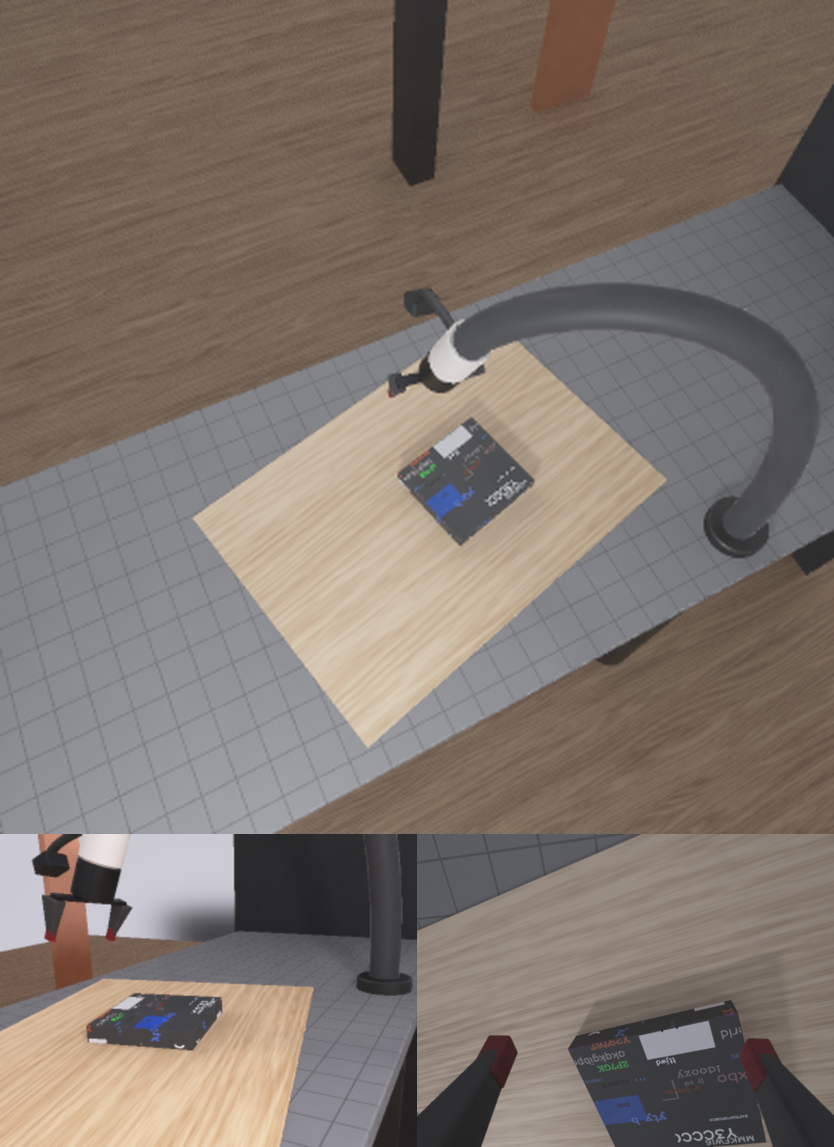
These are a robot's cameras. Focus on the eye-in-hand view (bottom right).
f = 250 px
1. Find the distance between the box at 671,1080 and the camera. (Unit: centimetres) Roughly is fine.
The box at 671,1080 sits about 23 cm away.
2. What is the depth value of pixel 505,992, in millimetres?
Maybe 249 mm.
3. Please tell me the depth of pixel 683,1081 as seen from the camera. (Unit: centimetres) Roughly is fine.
Approximately 23 cm.
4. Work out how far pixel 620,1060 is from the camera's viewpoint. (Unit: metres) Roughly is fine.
Around 0.23 m.
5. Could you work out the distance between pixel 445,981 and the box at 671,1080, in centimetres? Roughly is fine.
Straight line: 24 cm.
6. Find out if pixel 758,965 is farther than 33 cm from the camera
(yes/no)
No
